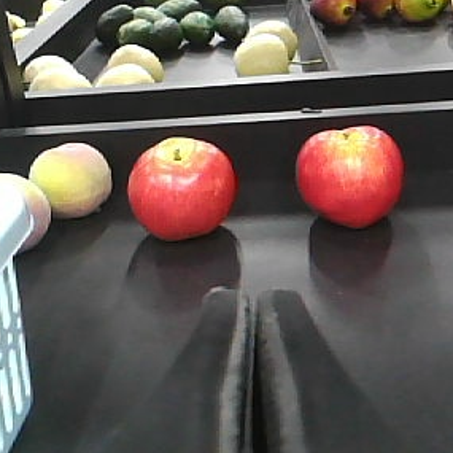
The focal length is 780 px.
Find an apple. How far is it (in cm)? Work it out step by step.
Pixel: (181, 183)
Opposite edges: (127, 189), (236, 189)
Span in the image = 236 - 127 = 109 px
Physical span ~ 9.9 cm
Distance from the camera = focal length * physical span / span in the image = 780 * 9.9 / 109 = 70.8 cm
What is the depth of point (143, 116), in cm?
93.6
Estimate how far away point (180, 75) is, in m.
1.200
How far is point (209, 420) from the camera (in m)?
0.080
